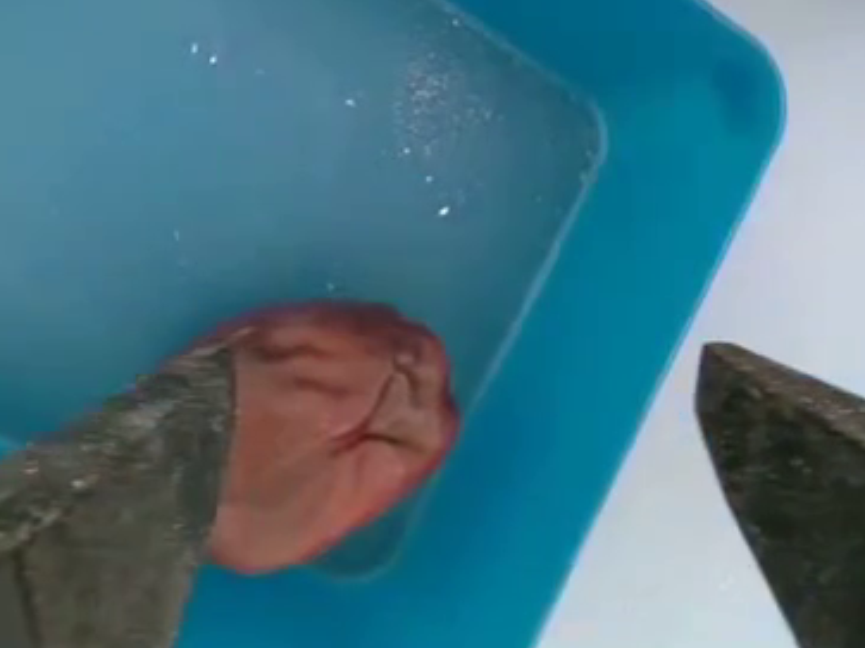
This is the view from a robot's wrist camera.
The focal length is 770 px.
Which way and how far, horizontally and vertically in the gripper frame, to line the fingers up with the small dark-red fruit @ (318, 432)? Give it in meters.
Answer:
0.031 meters left, then 0.041 meters down
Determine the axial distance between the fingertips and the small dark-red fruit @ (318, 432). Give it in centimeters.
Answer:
4.6 centimeters
